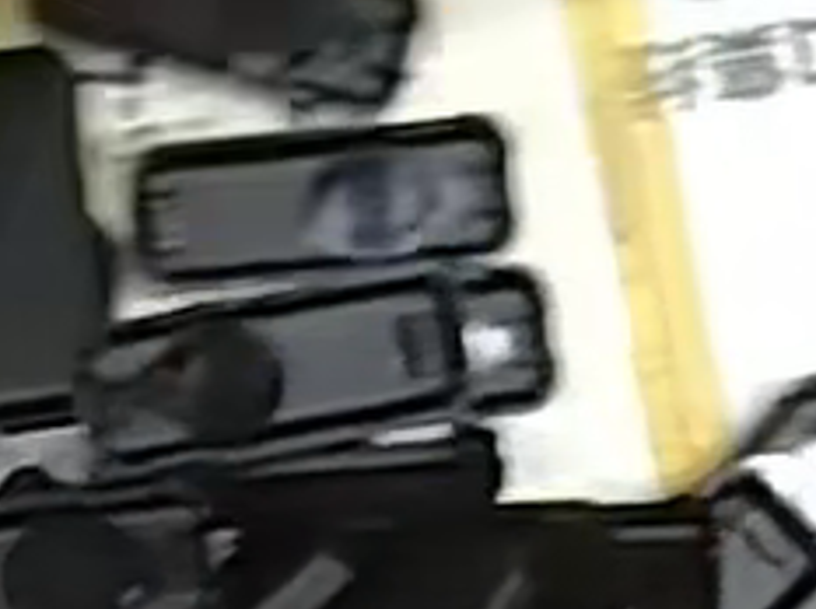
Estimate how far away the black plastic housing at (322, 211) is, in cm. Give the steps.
Endpoints: (132, 222), (511, 185)
Real size ~ 4.6 cm
Size in pixels = sqrt((511 - 132)**2 + (222 - 185)**2) = 381 px
Focal length ~ 2380 px
Distance = focal length * real size / size in pixels = 2380 * 4.6 / 381 = 28.7 cm
